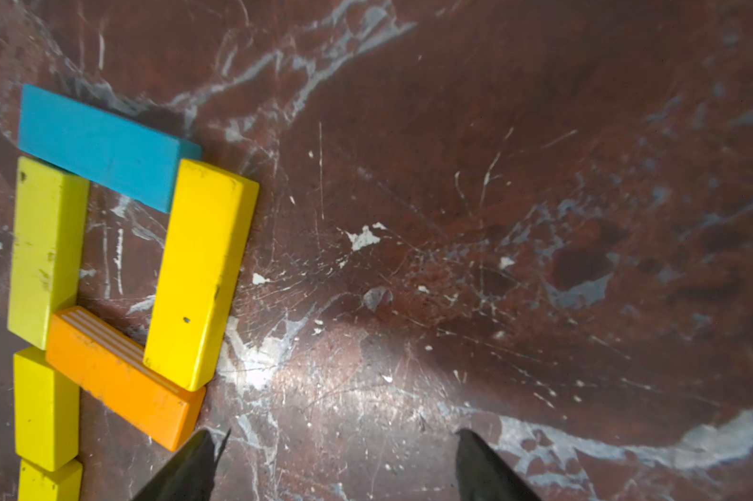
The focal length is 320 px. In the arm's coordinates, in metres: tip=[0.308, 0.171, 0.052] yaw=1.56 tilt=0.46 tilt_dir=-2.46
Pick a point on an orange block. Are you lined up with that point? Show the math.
Orange block: pixel (91, 353)
Where the gripper would land: (364, 378)
Offset right in the picture ≈ -0.135 m
Offset up in the picture ≈ -0.001 m
Picture right, in the arm's axes = (cos(yaw), sin(yaw)) = (cos(1.56), sin(1.56)) = (0.011, 1.000)
Picture up, in the arm's axes = (-sin(yaw), cos(yaw)) = (-1.000, 0.011)
Move = offset right × picture right + offset up × picture up = -0.135 × (0.011, 1.000) + (-0.001) × (-1.000, 0.011) = (0.000, -0.135) m
New position = tip + move = (0.308, 0.171) + (0.000, -0.135) = (0.308, 0.036) m
Length of the move = √(0.000² + (-0.135)²) = 0.135 m
Lined up (within 0.02 m)? 0.135 ≥ 0.02, so no
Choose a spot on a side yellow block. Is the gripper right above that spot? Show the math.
Side yellow block: pixel (46, 394)
Where the gripper would land: (364, 378)
Offset right in the picture ≈ -0.171 m
Offset up in the picture ≈ -0.028 m
Picture right, in the arm's axes = (cos(yaw), sin(yaw)) = (cos(1.56), sin(1.56)) = (0.011, 1.000)
Picture up, in the arm's axes = (-sin(yaw), cos(yaw)) = (-1.000, 0.011)
Move = offset right × picture right + offset up × picture up = -0.171 × (0.011, 1.000) + (-0.028) × (-1.000, 0.011) = (0.026, -0.171) m
New position = tip + move = (0.308, 0.171) + (0.026, -0.171) = (0.334, 0.000) m
Length of the move = √(0.026² + (-0.171)²) = 0.173 m
Lined up (within 0.02 m)? 0.173 ≥ 0.02, so no
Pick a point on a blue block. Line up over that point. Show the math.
Blue block: pixel (129, 157)
Where the gripper would land: (364, 378)
Offset right in the picture ≈ -0.100 m
Offset up in the picture ≈ 0.085 m
Picture right, in the arm's axes = (cos(yaw), sin(yaw)) = (cos(1.56), sin(1.56)) = (0.011, 1.000)
Picture up, in the arm's axes = (-sin(yaw), cos(yaw)) = (-1.000, 0.011)
Move = offset right × picture right + offset up × picture up = -0.100 × (0.011, 1.000) + 0.085 × (-1.000, 0.011) = (-0.086, -0.099) m
New position = tip + move = (0.308, 0.171) + (-0.086, -0.099) = (0.222, 0.072) m
Length of the move = √((-0.086)² + (-0.099)²) = 0.131 m
Lined up to begin with (within 0.02 m)? 0.131 ≥ 0.02, so no
